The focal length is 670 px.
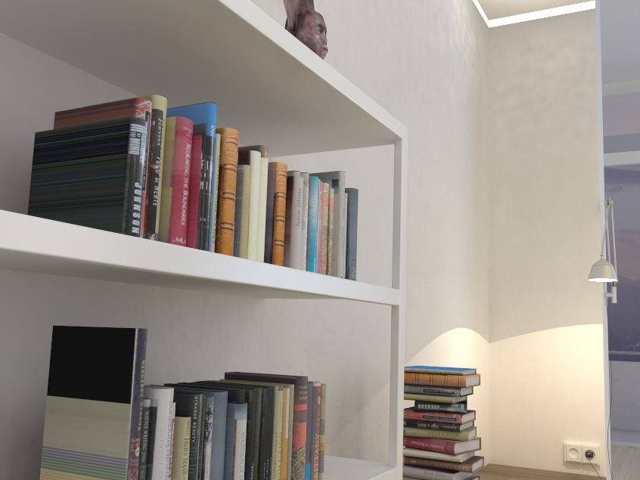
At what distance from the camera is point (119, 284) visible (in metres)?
1.52

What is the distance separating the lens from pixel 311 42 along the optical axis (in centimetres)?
176

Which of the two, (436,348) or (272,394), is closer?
(272,394)

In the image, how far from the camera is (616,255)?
37.8ft

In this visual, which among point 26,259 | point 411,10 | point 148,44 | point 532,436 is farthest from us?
point 532,436

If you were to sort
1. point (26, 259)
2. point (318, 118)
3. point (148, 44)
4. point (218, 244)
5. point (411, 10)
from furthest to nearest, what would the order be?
point (411, 10)
point (318, 118)
point (148, 44)
point (218, 244)
point (26, 259)

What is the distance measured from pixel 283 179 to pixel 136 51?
39 cm

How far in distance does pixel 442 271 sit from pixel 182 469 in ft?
8.87

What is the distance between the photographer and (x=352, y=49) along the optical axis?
8.87ft

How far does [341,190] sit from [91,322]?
66cm

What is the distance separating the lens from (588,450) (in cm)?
411

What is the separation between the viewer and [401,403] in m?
1.79

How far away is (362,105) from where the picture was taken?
1633 mm

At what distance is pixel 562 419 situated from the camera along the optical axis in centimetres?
422

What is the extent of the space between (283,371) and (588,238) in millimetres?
2864

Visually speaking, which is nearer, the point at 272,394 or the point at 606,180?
the point at 272,394

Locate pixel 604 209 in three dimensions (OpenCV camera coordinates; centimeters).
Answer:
(195, -21, 459)

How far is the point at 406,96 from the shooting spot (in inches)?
128

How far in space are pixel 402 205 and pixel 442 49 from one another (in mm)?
2234

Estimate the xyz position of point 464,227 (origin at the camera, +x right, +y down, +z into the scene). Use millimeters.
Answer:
(872, -78, 4055)

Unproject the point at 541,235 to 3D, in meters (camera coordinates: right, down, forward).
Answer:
(1.46, -0.03, 4.43)

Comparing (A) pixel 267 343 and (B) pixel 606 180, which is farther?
(B) pixel 606 180

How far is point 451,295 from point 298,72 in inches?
101
